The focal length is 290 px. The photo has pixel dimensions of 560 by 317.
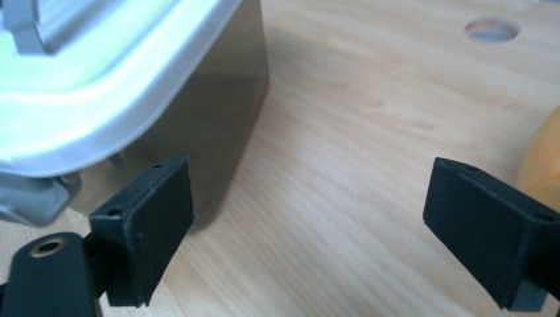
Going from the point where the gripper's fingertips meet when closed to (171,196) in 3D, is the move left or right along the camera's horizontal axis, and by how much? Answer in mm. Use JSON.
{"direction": "left", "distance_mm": 39}

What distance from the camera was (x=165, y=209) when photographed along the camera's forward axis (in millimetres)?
78

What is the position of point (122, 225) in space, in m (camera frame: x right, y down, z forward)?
(-0.034, 0.014, 0.061)

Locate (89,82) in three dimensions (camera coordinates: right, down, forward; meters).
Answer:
(-0.084, -0.033, 0.126)

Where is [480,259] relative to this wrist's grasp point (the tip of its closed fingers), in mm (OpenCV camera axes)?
(44, 20, -37)

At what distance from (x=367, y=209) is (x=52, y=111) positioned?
19.0 cm

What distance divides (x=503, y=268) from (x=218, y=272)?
0.550ft

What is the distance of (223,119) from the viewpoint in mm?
289

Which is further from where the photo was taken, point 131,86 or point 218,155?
point 218,155

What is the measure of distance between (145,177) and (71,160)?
0.058 metres

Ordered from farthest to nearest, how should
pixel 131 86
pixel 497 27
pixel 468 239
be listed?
pixel 497 27 → pixel 131 86 → pixel 468 239

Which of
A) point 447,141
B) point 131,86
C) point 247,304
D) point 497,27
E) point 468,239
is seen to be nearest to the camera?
point 468,239

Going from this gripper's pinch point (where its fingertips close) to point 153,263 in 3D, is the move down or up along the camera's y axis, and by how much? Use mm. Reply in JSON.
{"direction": "down", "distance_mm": 20}

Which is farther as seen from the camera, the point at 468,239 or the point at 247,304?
the point at 247,304

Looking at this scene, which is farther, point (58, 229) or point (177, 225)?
point (58, 229)

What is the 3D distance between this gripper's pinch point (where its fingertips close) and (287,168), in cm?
12.8

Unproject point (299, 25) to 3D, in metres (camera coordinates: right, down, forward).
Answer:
(0.026, -0.176, 0.380)

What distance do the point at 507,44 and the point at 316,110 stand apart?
21.1 cm

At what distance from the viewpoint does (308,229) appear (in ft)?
0.672

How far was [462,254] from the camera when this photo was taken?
0.267ft

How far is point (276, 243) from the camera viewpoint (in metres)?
0.202

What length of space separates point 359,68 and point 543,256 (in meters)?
0.271

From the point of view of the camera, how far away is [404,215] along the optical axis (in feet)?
0.654

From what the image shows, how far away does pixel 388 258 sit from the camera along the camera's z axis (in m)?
0.184

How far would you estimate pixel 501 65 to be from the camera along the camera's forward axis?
0.275 m

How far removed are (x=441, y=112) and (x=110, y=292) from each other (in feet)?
0.880

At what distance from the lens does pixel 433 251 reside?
182 mm
